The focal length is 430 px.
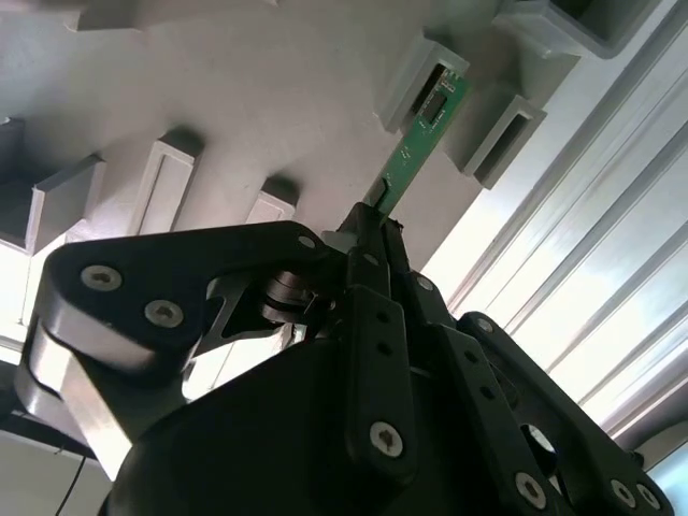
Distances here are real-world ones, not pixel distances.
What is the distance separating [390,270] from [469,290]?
111 millimetres

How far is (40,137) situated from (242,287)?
0.497 ft

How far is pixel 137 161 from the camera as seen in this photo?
7.55 inches

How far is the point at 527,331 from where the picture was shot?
246 millimetres

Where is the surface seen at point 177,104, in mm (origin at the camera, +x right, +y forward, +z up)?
(-70, 179, 63)

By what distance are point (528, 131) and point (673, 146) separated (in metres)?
0.09

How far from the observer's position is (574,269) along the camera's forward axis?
224 millimetres

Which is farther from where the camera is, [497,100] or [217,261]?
[497,100]

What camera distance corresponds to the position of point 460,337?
0.10 m

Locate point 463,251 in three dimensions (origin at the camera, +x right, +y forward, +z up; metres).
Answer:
(0.063, 0.220, 0.002)

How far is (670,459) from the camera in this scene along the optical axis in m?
0.25

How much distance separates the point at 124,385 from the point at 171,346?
1.1cm

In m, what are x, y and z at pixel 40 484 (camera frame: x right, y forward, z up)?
(-0.827, 1.153, -0.628)

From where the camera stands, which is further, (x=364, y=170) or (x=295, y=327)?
(x=364, y=170)

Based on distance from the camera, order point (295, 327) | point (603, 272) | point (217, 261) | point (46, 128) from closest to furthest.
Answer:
point (217, 261) → point (295, 327) → point (46, 128) → point (603, 272)

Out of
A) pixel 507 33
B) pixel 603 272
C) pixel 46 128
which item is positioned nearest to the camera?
pixel 507 33

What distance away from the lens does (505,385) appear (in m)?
0.11

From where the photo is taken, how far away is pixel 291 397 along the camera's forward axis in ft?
0.24

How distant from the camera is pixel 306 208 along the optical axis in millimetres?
203

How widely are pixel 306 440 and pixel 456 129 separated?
152 mm

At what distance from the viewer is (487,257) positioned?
222 mm

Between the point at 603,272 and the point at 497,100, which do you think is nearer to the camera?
the point at 497,100
